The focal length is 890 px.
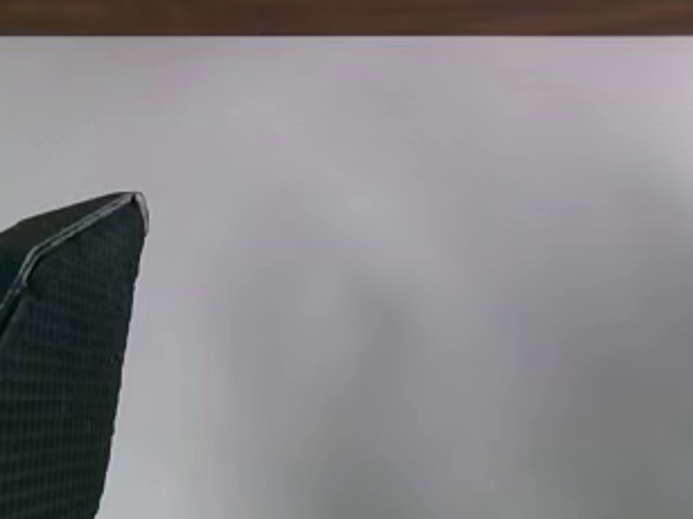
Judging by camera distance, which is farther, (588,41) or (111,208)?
(588,41)

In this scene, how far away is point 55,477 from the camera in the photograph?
7.7 cm

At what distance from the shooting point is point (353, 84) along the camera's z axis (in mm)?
208

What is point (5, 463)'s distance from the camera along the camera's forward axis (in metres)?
0.068

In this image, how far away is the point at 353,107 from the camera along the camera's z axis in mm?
204

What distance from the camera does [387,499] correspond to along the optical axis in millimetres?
160

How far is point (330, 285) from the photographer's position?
0.590ft

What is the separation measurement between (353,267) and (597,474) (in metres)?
0.060

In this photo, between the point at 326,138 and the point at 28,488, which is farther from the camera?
the point at 326,138

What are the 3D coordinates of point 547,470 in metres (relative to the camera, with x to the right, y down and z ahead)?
(0.036, 0.037, 0.161)

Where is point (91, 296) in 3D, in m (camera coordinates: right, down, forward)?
(-0.024, 0.003, 0.086)

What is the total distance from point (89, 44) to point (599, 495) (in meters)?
0.152

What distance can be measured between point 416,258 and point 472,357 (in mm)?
24

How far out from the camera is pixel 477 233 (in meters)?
0.187

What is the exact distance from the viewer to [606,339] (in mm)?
172

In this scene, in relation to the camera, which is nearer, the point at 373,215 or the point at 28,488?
the point at 28,488

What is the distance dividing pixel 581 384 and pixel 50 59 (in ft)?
0.462

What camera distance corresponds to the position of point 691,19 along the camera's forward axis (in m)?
0.213

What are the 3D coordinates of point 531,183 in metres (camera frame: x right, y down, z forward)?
(0.040, -0.017, 0.193)
